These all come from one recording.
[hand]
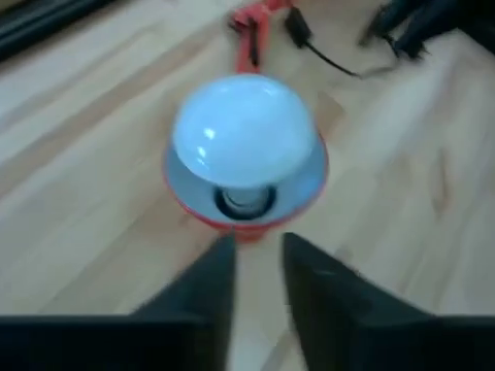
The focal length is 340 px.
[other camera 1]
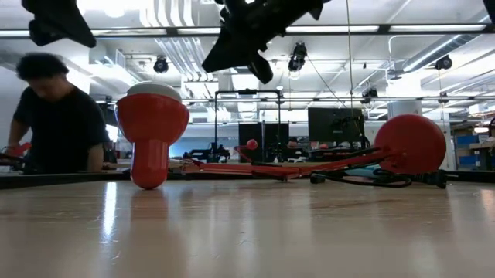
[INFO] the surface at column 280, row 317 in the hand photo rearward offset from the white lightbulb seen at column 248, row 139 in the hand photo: 115 mm
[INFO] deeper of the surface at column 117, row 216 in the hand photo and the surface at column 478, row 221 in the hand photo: the surface at column 478, row 221 in the hand photo
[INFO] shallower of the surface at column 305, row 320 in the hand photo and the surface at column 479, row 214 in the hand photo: the surface at column 305, row 320 in the hand photo
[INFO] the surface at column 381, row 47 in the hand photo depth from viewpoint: 557 mm
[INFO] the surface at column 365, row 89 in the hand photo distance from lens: 506 mm
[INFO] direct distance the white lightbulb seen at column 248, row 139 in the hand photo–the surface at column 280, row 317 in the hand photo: 203 mm
